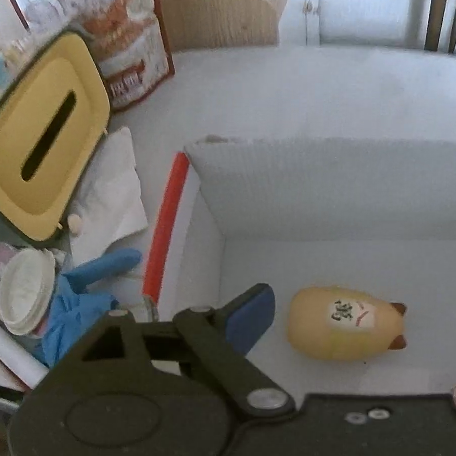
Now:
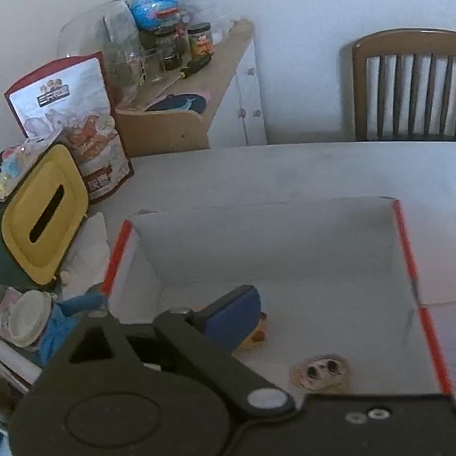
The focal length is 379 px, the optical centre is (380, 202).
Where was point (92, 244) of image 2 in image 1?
[115, 173]
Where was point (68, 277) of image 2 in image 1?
[79, 223]
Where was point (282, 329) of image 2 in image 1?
[413, 318]
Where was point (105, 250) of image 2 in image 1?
[132, 182]
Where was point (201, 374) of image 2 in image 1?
on the gripper
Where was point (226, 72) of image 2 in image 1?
out of view
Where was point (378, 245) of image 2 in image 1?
out of view
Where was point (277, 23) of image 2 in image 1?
out of view
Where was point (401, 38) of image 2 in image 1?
out of view
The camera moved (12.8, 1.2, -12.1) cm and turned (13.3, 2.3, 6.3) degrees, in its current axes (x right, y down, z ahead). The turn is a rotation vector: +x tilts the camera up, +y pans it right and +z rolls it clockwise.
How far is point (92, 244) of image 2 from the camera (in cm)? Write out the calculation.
Match in image 1: (115, 173)
Lens distortion: too large to triangulate
Depth: about 41.4 cm
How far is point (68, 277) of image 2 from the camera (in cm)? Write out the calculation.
Match in image 1: (79, 223)
Lens distortion: too large to triangulate
Depth: about 36.8 cm
